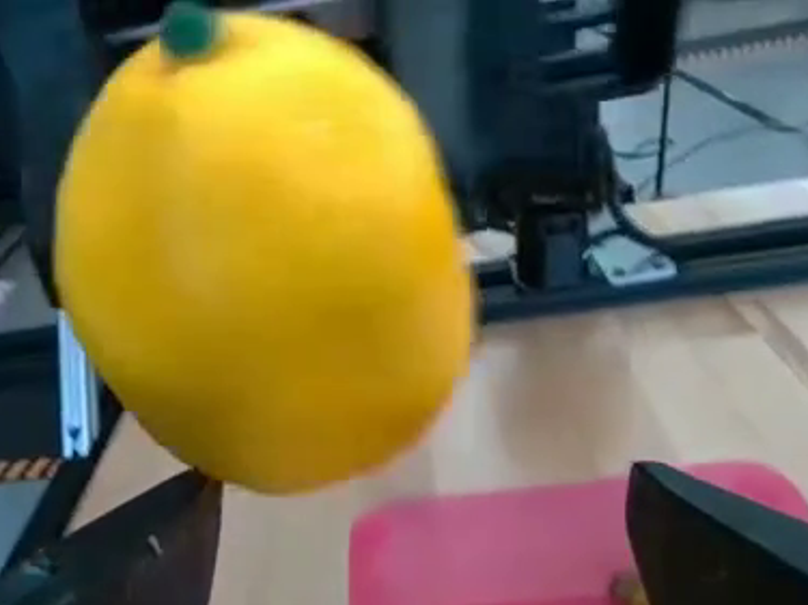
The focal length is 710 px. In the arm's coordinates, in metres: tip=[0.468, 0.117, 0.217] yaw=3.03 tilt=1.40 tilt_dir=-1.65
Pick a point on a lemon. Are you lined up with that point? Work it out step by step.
Lemon: at (266, 250)
Where the gripper would land if it went straight down: (413, 507)
Offset right in the picture ≈ -0.011 m
Offset up in the picture ≈ -0.011 m (measured in the arm's xy plane; from this camera angle, the point appears above the landing spot)
Picture right, in the arm's axes = (cos(yaw), sin(yaw)) = (cos(3.03), sin(3.03)) = (-0.994, 0.111)
Picture up, in the arm's axes = (-sin(yaw), cos(yaw)) = (-0.111, -0.994)
Move = offset right × picture right + offset up × picture up = -0.011 × (-0.994, 0.111) + (-0.011) × (-0.111, -0.994) = (0.012, 0.010) m
New position = tip + move = (0.468, 0.117) + (0.012, 0.010) = (0.480, 0.127) m
Distance to move = √(0.012² + 0.010²) = 0.016 m
Lined up (within 0.02 m)? 0.016 < 0.02, so yes
